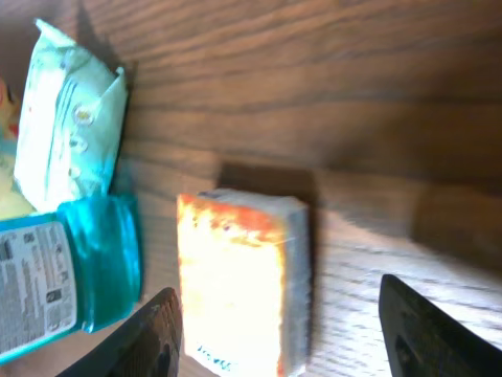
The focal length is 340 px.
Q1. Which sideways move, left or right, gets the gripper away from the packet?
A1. right

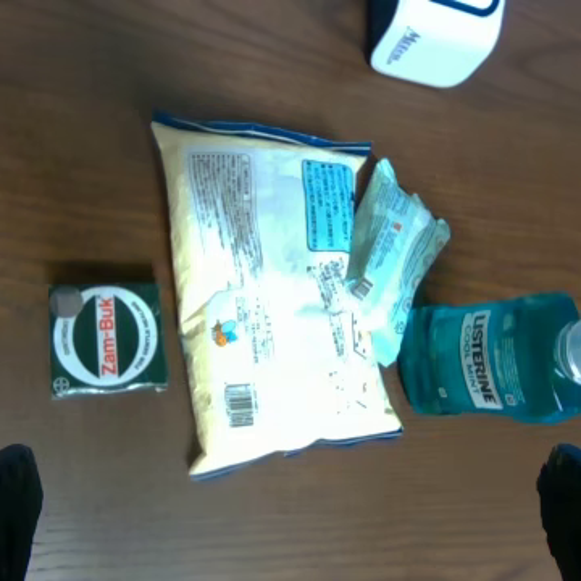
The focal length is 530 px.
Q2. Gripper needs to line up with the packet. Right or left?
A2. right

